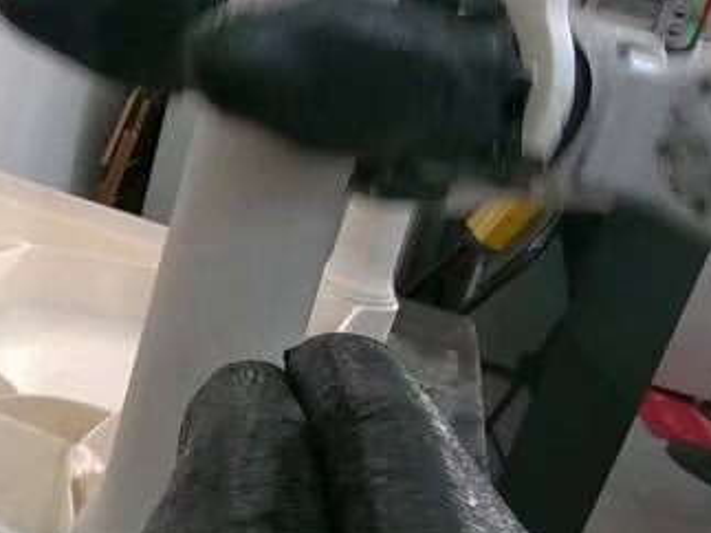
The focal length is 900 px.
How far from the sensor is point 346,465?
6.9 centimetres

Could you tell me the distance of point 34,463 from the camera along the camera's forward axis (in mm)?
223

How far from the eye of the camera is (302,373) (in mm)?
84

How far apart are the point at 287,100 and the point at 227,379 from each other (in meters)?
0.09

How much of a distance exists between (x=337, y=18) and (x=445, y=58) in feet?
0.09

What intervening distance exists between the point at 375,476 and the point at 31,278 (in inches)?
15.06

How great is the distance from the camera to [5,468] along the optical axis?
22.3 centimetres

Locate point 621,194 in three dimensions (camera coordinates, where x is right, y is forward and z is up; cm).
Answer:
(8.4, 30.0, 2.3)

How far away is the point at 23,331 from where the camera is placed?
38.7 centimetres

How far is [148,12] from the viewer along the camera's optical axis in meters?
0.20

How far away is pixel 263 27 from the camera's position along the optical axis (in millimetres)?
153

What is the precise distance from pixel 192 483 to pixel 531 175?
20.4 cm

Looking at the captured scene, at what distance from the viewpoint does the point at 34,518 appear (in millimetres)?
222

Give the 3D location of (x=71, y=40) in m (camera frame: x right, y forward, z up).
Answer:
(-0.066, 0.204, 0.053)

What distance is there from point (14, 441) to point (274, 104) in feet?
0.41

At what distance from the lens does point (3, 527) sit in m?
0.21

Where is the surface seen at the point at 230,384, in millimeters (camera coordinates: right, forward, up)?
(-12, 83, -11)

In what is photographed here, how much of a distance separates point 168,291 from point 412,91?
0.07 m
